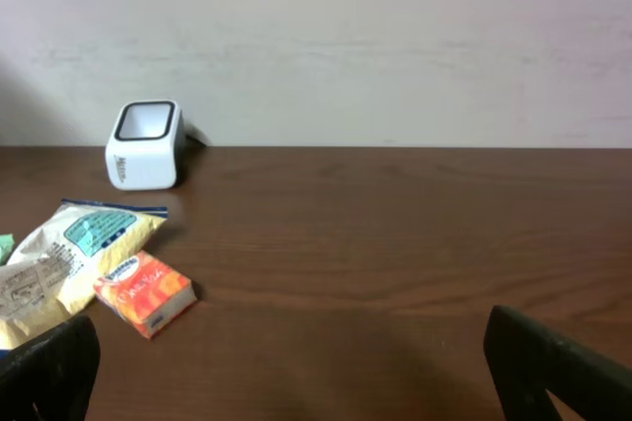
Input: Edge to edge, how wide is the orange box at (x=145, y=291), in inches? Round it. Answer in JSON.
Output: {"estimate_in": 2}
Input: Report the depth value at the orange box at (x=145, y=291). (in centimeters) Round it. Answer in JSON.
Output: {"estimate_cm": 30}
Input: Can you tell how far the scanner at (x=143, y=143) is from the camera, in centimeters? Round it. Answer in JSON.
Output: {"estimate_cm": 48}
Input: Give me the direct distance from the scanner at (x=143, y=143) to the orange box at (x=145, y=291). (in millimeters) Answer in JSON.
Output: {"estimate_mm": 246}
